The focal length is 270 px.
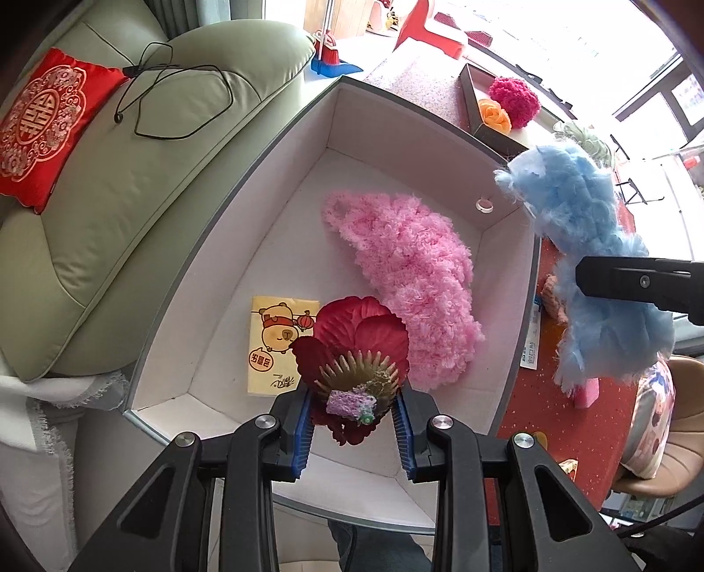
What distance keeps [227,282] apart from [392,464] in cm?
20.2

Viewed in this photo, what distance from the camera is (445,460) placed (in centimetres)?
6.4

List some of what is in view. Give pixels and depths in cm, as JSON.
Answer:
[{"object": "white box", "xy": [519, 317], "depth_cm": 16.0}, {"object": "red fabric flower", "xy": [352, 339], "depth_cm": 8.8}]

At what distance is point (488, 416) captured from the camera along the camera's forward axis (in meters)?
0.146

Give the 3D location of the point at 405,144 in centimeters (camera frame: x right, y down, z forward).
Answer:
(4.6, -13.9, 21.2)

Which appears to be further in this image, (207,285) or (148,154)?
(148,154)

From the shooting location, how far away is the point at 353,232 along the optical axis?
202 mm

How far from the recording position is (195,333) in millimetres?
159

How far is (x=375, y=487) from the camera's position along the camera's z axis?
17.1 cm

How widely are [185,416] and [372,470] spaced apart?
157 millimetres

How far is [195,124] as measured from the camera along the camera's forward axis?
0.337 m

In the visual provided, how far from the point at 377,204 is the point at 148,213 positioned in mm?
408

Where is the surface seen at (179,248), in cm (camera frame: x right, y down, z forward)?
(-35.3, -10.6, 45.8)

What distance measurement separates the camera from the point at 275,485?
115 mm

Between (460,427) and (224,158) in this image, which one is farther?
(224,158)

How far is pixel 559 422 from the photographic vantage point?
0.250m

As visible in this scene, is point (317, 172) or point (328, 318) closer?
point (328, 318)

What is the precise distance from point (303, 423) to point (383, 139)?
0.772 feet
